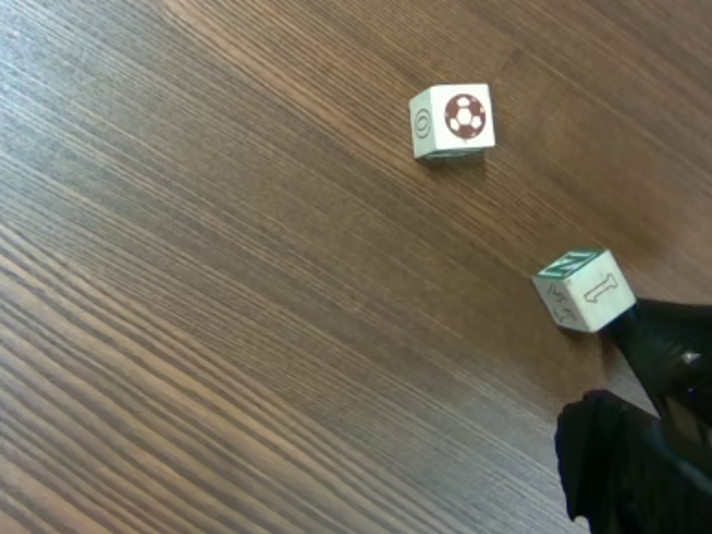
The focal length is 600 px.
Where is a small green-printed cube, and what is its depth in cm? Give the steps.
Position in the image: (584, 288)
Edge pixels: (549, 311), (619, 270)
Span in the image = sqrt((619 - 549)**2 + (311 - 270)**2) = 81 px
Actual span ~ 3.9 cm
Distance from the camera = focal length * actual span / span in the image = 600 * 3.9 / 81 = 28.9 cm
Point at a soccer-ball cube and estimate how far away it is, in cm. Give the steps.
Position in the image: (453, 124)
Edge pixels: (412, 124), (492, 114)
Span in the image = sqrt((492 - 412)**2 + (124 - 114)**2) = 81 px
Actual span ~ 3.7 cm
Distance from the camera = focal length * actual span / span in the image = 600 * 3.7 / 81 = 27.4 cm
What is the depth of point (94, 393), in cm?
27.0
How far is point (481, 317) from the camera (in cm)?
30.6
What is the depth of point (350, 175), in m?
0.298
